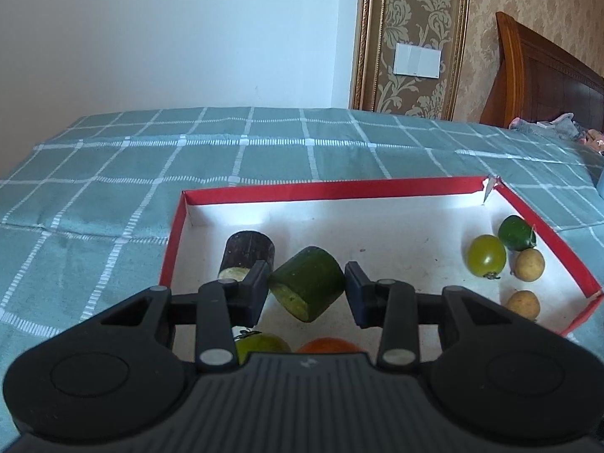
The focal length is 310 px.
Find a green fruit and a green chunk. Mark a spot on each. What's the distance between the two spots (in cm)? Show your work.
Green fruit: pixel (517, 236), depth ≈ 23.1 cm
Green chunk: pixel (308, 282), depth ≈ 13.2 cm
Difference in the image plane ≈ 18.6 cm
Depth difference = 23.1 - 13.2 = 9.9 cm
Total distance = √(difference in the image plane² + depth difference²) = √(18.6² + 9.9²) = 21.1 cm
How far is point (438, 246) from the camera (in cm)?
25.2
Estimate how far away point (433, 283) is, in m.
0.216
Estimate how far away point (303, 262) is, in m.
0.140
